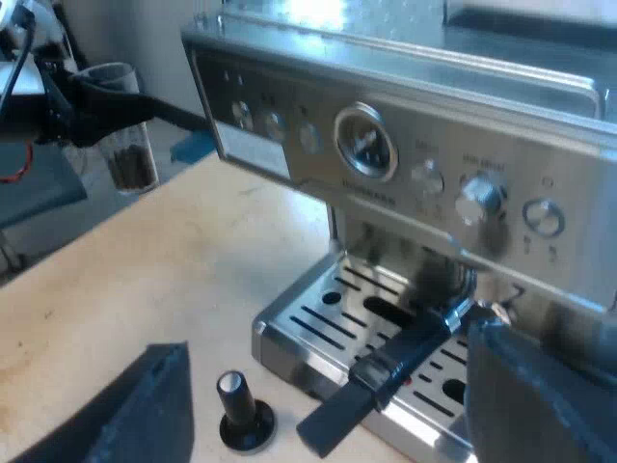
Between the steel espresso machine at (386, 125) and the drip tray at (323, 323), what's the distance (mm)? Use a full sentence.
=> The steel espresso machine at (386, 125) and the drip tray at (323, 323) are 272 mm apart.
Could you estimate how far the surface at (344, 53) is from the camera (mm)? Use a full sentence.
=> The surface at (344, 53) is at a depth of 311 mm.
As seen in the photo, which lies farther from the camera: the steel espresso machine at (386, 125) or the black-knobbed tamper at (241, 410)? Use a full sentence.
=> From the camera's viewpoint, the farther of the steel espresso machine at (386, 125) and the black-knobbed tamper at (241, 410) is the black-knobbed tamper.
